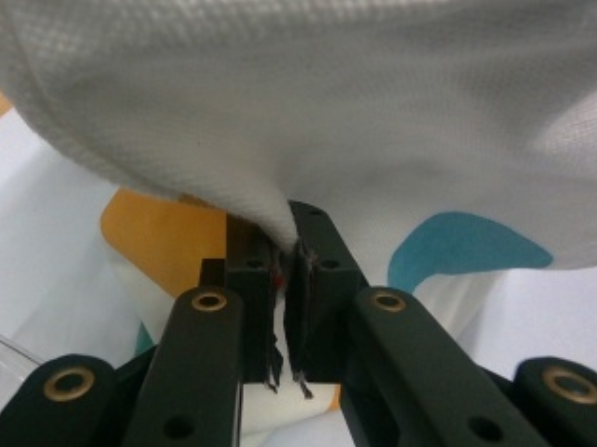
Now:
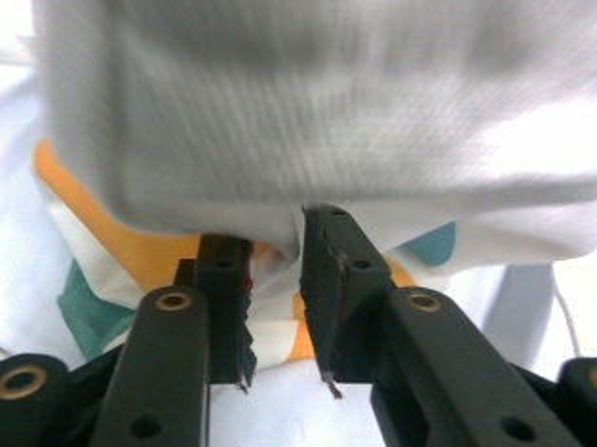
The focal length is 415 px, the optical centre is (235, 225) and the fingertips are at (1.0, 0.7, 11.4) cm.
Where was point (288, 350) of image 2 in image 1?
[327, 404]
